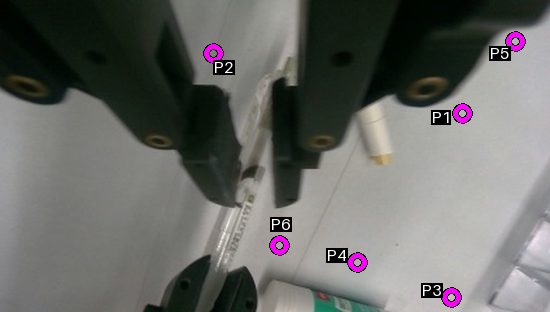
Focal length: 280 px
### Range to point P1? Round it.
7 inches

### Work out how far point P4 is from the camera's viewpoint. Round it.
8 inches

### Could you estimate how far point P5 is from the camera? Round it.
6 inches

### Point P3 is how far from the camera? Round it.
8 inches

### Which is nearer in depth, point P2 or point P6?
point P2

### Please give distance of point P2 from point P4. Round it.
6 inches

